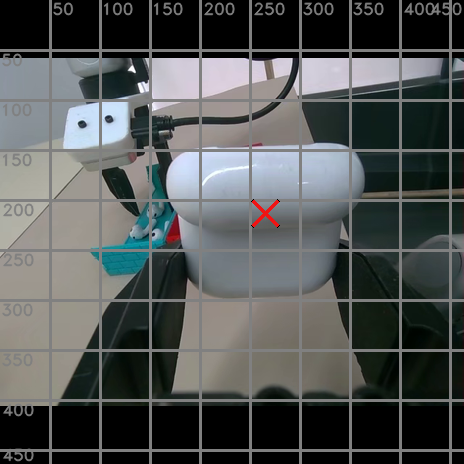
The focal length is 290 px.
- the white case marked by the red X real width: 4.5 cm.
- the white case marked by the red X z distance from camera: 7.1 cm.
